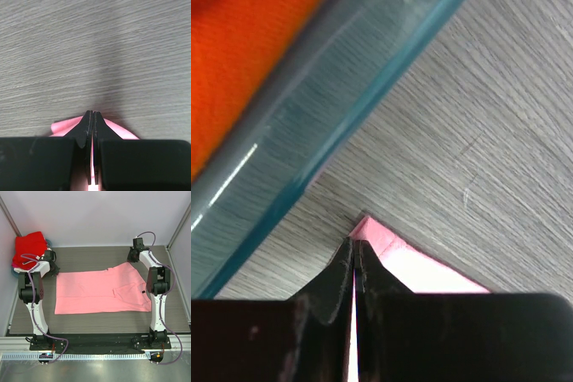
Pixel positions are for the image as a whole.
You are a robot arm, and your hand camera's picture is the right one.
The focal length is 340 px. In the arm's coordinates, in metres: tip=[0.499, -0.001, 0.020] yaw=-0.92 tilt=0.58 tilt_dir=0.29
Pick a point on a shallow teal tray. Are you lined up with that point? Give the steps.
Shallow teal tray: at (303, 144)
Where the gripper would land: (353, 241)
Gap right in the image: about -0.020 m
Gap up in the image: about 0.044 m
Image right, in the arm's axes = (cos(yaw), sin(yaw)) = (cos(-0.92), sin(-0.92)) = (0.606, -0.796)
Image up, in the arm's axes = (-sin(yaw), cos(yaw)) = (0.796, 0.606)
Move = gap right * image right + gap up * image up = -0.020 * (0.606, -0.796) + 0.044 * (0.796, 0.606) = (0.023, 0.043) m
Goal = tip + move = (0.499, -0.001) + (0.023, 0.043) = (0.522, 0.042) m
Distance to move = sqrt(0.023^2 + 0.043^2) = 0.049 m
Lined up (within 0.02 m)? 0.049 >= 0.02, so no
